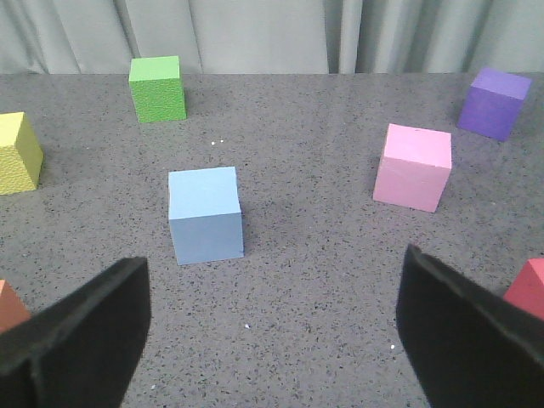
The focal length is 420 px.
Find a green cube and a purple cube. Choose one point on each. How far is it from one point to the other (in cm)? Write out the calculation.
Green cube: at (155, 82), depth ≈ 51.1 cm
Purple cube: at (497, 93), depth ≈ 49.1 cm
Difference in the image plane ≈ 40.5 cm
Depth difference = 51.1 - 49.1 = 2.0 cm
Total distance = √(difference in the image plane² + depth difference²) = √(40.5² + 2.0²) = 40.5 cm
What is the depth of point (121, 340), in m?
0.089
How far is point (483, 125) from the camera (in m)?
0.522
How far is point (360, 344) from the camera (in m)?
0.321
